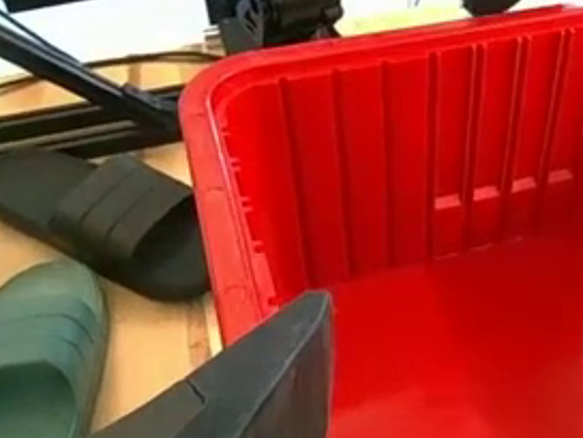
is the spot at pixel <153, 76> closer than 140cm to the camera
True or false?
True

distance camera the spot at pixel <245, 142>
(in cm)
Somewhere near 43.7cm.

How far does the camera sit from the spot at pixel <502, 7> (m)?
0.481m from the camera.

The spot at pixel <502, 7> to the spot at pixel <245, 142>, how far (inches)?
8.2in or so.

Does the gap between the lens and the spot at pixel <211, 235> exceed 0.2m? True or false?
True

